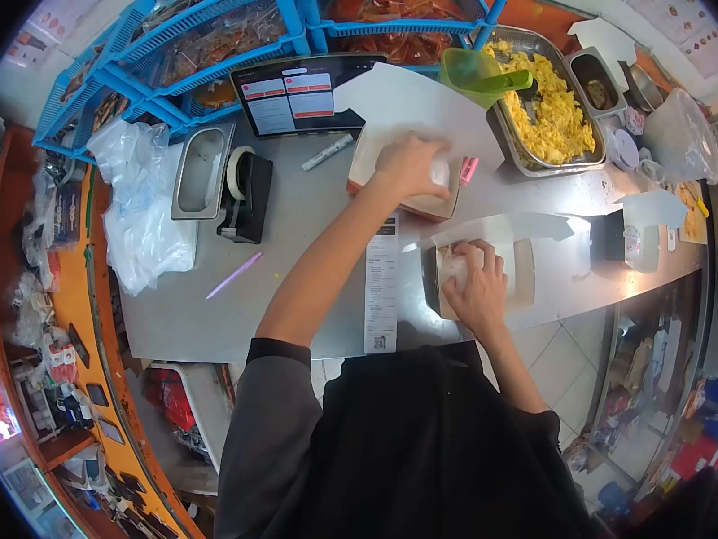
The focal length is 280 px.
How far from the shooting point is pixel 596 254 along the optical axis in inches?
17.38

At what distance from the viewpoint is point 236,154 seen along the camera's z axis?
1.259ft

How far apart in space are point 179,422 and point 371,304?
4.019 ft

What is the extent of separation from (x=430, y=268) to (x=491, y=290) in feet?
0.39

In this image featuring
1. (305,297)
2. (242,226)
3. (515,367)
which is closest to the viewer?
(305,297)

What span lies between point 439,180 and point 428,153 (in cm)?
6.5

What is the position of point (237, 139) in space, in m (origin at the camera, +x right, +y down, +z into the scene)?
(-0.246, -0.260, 0.472)

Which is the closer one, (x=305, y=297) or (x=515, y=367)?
(x=305, y=297)

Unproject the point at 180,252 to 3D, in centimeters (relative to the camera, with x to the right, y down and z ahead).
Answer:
(-34.7, -3.3, 45.6)

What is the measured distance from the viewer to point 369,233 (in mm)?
310

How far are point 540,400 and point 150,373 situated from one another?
156.0cm

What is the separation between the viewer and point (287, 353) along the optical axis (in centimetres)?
30.2

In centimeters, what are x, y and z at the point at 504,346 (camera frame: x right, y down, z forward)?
(20.7, 11.0, 34.6)

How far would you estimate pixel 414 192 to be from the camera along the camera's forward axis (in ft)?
1.14

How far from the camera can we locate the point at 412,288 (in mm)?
467

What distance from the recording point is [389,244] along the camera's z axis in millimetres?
473

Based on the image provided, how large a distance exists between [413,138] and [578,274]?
437 millimetres

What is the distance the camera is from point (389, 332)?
46.9 centimetres

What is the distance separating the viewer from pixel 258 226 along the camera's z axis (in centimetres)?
47.8

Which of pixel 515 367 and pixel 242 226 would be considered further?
pixel 242 226

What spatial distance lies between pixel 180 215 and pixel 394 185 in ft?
1.17

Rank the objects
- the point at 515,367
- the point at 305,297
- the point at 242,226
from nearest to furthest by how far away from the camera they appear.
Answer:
1. the point at 305,297
2. the point at 515,367
3. the point at 242,226
